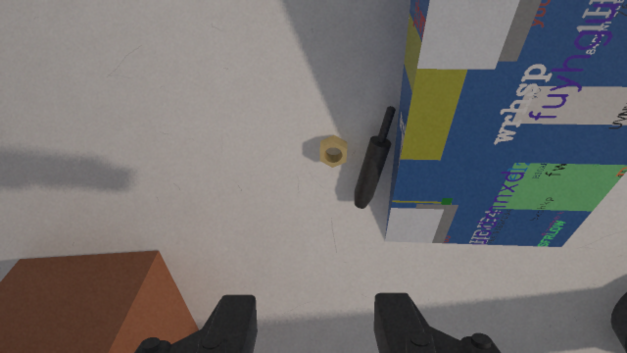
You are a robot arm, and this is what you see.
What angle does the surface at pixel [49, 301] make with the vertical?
0°
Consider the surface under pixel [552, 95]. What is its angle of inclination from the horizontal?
16°
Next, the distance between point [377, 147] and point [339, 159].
2.0 cm
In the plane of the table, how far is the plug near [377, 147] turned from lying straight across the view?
80°
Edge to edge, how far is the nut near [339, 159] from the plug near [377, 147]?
0.8 cm
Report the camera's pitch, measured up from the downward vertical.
36°
